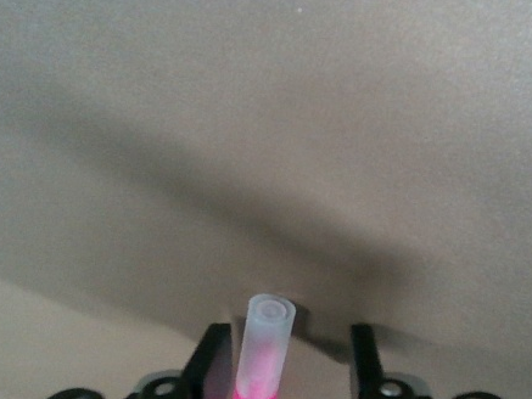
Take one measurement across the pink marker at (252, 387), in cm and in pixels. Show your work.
True size ≈ 1.4 cm
Edges: (236, 385), (276, 392)
Size in the image = √((276 − 236)² + (392 − 385)²) = 41 px
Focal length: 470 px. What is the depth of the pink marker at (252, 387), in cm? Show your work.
Distance = focal length × true size / size in the image = 470 × 1.4 / 41 = 16.0 cm
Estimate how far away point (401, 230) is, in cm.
13.7
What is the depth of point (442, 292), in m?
0.14
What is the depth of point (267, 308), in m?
0.15
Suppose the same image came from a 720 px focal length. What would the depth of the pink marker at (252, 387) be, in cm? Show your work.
Distance = focal length × true size / size in the image = 720 × 1.4 / 41 = 24.6 cm
